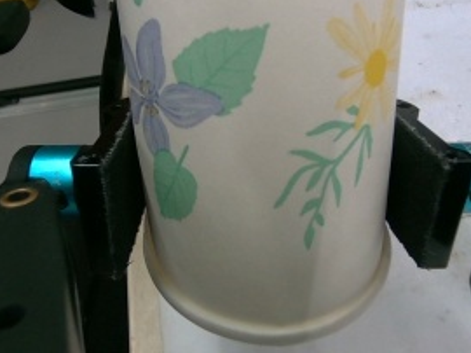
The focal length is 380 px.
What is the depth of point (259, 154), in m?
0.072
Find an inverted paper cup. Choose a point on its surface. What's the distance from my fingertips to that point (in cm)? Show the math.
Where the fingertips would meet: at (256, 165), depth: about 11.2 cm
Inverted paper cup: at (253, 109), depth: about 6.9 cm
Ahead = object depth - fingertip depth = 6.9 - 11.2 = -4.3 cm
Right of the fingertips: about -0.4 cm
Down from the fingertips: about -1.3 cm
Distance = sqrt(ahead^2 + right^2 + down^2) = sqrt((-4.3)^2 + (-0.4)^2 + (-1.3)^2) = 4.5 cm
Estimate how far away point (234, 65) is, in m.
0.067
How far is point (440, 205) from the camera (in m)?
0.073
